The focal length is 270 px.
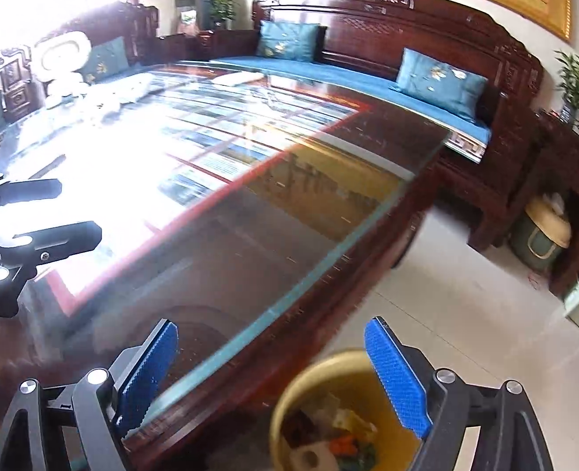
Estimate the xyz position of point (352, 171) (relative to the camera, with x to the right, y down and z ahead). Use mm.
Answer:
(83, -84, 345)

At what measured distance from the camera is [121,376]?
64 millimetres

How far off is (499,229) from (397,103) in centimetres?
69.8

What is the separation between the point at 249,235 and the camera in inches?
9.56

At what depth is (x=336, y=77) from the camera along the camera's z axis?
1.259 metres

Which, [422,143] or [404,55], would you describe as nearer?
[422,143]

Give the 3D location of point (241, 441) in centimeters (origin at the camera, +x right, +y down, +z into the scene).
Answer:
(-10.2, 47.3, 48.6)

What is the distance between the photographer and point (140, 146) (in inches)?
14.37

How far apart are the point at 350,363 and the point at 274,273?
29.0 centimetres

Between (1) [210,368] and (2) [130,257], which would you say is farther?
(2) [130,257]

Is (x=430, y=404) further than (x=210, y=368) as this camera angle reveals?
No

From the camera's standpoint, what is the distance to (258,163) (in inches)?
13.24

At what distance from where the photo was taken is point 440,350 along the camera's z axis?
694 mm

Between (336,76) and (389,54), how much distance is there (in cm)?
44.4

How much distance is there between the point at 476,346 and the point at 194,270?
3.046 ft

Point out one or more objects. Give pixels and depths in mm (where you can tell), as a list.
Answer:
- tiled floor (469,305): 820 mm
- pet carrier (544,235)
- dark wood sofa (377,44): 1335 mm

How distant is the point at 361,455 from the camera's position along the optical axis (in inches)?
16.54

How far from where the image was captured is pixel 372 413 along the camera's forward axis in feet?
1.549
